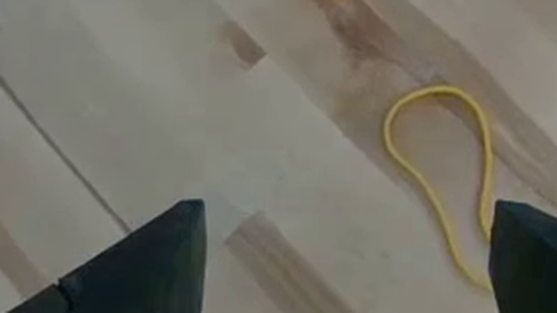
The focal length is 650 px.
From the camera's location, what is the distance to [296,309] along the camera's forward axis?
24.3cm

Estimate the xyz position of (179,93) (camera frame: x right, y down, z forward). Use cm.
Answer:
(-3.9, -2.5, 26.0)

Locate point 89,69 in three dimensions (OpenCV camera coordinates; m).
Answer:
(-0.076, -0.035, 0.264)

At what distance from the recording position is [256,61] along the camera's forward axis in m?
0.261

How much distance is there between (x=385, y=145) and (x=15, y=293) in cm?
15.0

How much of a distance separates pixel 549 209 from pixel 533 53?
0.204 ft

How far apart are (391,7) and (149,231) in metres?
0.194

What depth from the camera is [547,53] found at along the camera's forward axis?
0.255 meters

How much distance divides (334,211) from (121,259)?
172 millimetres

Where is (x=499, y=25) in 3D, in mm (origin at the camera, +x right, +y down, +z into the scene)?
(89, -53, 258)

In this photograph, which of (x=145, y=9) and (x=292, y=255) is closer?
(x=292, y=255)

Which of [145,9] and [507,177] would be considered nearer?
[507,177]

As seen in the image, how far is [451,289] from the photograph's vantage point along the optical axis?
241 millimetres

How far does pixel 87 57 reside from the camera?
26.5 centimetres

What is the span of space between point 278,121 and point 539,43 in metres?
0.109

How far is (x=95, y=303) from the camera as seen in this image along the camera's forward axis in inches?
2.76

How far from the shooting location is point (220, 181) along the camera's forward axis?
25.3 centimetres

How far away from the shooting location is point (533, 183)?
24.6 centimetres

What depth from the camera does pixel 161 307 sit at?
0.261 feet

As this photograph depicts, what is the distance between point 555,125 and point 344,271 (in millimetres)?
99
